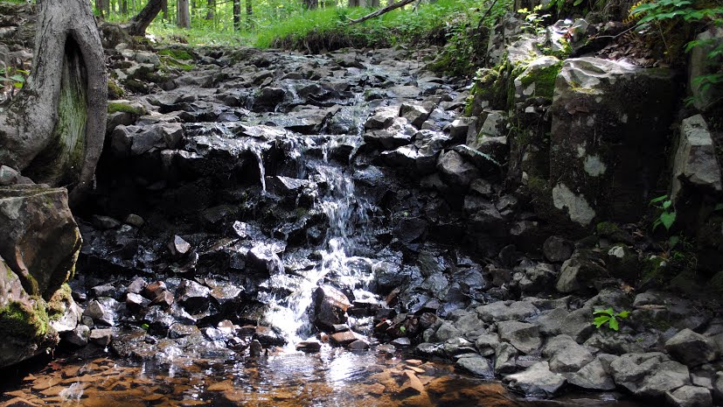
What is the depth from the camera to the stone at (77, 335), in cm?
605.9
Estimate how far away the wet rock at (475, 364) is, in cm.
544.5
